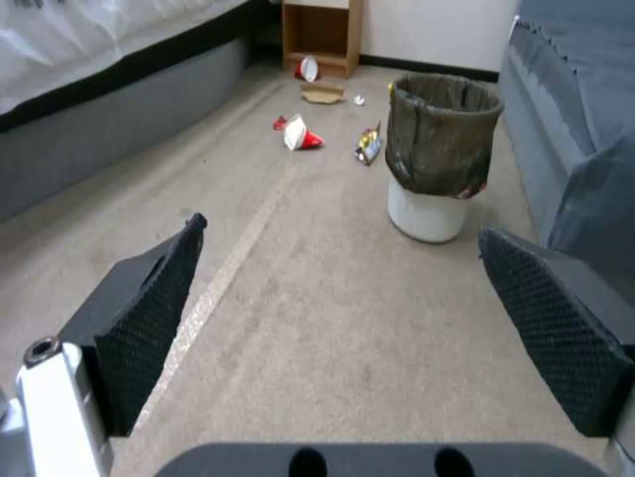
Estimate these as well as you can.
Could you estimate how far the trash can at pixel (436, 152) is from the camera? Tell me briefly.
27.8 inches from the camera.
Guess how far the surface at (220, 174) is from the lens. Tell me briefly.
40.5 inches or so.
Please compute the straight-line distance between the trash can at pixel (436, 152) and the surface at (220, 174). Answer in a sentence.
I'd say 25.8 inches.
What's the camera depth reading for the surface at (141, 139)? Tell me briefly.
Approximately 44.3 inches.
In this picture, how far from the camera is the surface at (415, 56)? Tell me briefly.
75.6 inches from the camera.
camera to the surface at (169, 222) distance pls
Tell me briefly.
Around 33.2 inches.
